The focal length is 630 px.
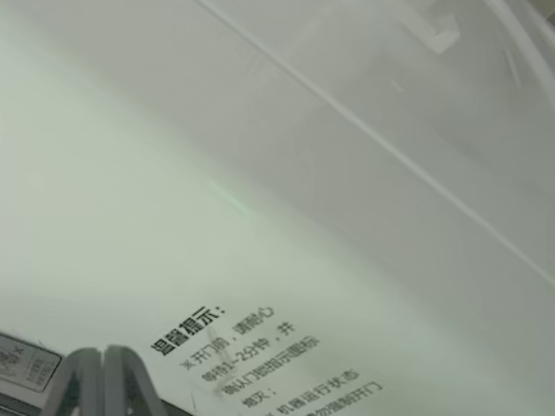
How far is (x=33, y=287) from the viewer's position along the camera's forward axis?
124 millimetres

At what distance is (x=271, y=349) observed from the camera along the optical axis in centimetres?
13.7

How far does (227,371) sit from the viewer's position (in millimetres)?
141

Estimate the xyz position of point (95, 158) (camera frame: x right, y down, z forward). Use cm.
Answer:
(-3.3, -0.9, 11.2)

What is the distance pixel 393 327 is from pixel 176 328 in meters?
0.043

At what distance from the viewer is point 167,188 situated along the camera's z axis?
11.6 centimetres

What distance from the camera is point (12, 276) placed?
0.123m

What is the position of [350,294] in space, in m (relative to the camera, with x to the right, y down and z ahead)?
(0.013, 0.017, 0.130)

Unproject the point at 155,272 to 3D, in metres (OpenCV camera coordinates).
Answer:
(-0.024, 0.013, 0.125)

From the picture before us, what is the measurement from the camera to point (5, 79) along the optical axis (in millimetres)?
103

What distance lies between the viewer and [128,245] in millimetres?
121

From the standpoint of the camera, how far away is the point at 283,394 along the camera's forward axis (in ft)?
0.471

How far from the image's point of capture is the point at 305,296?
0.426ft
